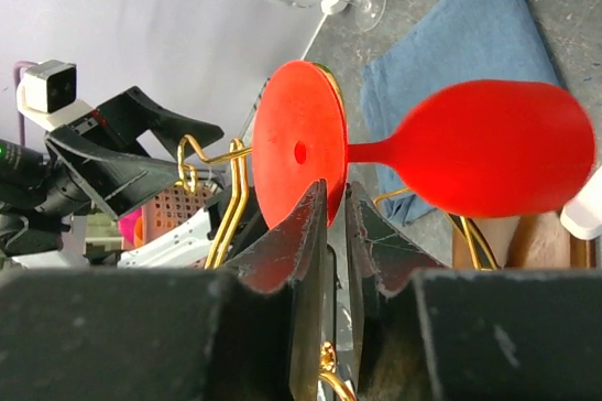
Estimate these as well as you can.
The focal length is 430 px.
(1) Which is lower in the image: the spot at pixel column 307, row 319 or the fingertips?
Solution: the spot at pixel column 307, row 319
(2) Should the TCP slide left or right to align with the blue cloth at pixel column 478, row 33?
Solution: right
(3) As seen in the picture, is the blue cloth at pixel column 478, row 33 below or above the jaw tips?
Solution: above
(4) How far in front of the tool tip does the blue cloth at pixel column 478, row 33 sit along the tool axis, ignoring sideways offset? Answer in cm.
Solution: 27.6 cm
